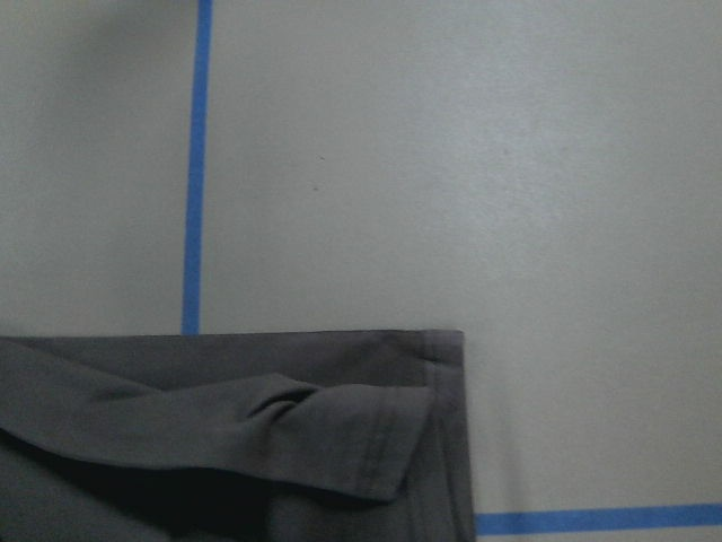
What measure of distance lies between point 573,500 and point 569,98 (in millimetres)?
232

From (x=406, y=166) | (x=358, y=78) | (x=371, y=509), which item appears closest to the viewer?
(x=371, y=509)

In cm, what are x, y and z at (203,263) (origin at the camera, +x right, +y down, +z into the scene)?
(-9.3, -0.3, 30.5)

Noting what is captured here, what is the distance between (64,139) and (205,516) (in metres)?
0.249

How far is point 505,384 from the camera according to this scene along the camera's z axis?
0.275 meters

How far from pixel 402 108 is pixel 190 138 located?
136 millimetres

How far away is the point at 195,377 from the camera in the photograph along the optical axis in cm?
28.4

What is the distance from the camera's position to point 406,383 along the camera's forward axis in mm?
278

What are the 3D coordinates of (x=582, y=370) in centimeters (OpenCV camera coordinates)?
(11.6, 5.4, 27.5)

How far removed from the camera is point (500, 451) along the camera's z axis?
265mm

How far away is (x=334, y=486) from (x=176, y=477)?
0.266 ft

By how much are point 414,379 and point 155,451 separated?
5.50 inches

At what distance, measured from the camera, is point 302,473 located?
26.4cm

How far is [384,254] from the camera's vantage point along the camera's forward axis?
301mm

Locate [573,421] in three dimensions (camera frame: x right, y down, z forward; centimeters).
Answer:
(10.8, 7.8, 26.8)

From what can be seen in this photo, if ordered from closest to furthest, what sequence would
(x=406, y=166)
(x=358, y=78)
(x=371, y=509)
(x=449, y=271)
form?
(x=371, y=509) < (x=449, y=271) < (x=406, y=166) < (x=358, y=78)

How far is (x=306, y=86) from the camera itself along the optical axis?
0.338 metres

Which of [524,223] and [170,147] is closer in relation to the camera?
[524,223]

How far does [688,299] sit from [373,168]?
0.625ft

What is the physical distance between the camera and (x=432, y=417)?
27.1cm

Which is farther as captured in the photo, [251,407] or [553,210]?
[553,210]

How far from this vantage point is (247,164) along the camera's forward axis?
0.323 m

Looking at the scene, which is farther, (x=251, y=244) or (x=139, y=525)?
(x=251, y=244)
